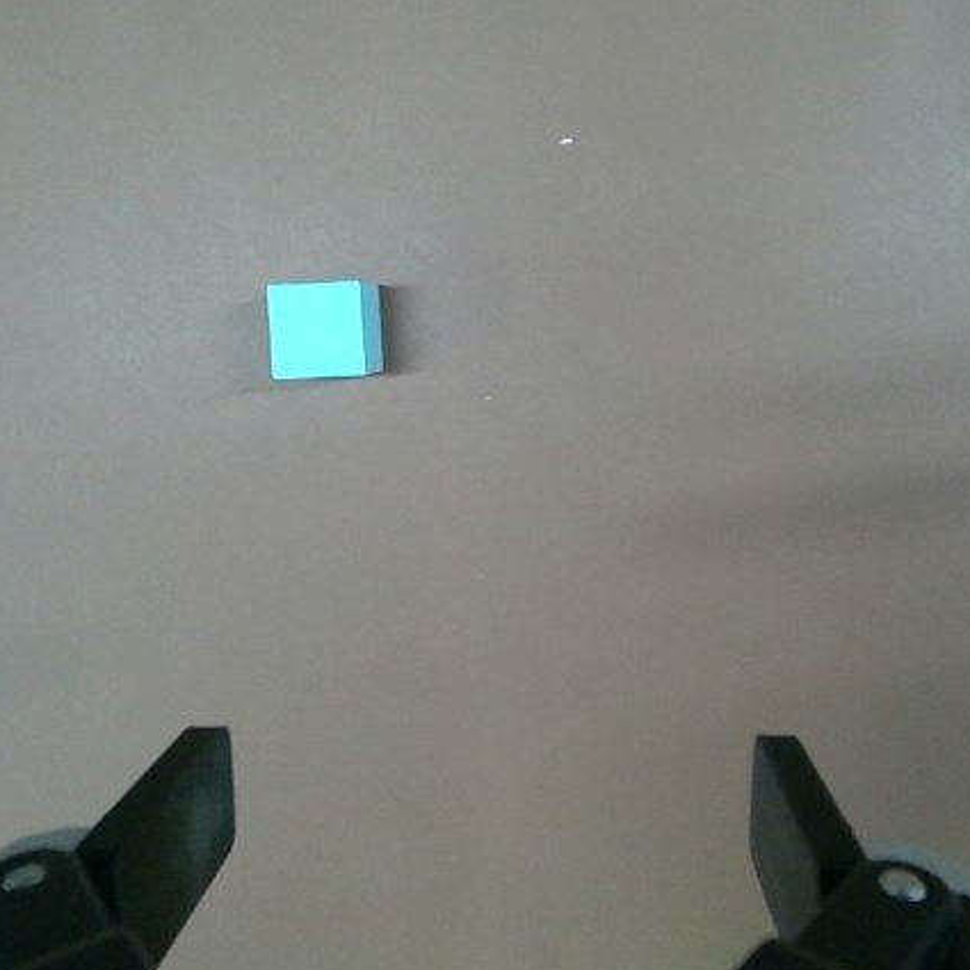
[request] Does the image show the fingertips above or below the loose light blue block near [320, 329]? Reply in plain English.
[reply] The fingertips appear below the loose light blue block near [320, 329] in the image.
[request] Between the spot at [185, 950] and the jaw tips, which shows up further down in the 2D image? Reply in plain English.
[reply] In the 2D image, the spot at [185, 950] appears further down.
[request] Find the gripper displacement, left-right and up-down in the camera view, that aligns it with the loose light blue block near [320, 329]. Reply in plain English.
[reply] That's 13.3 cm to the left and 10.0 cm up.
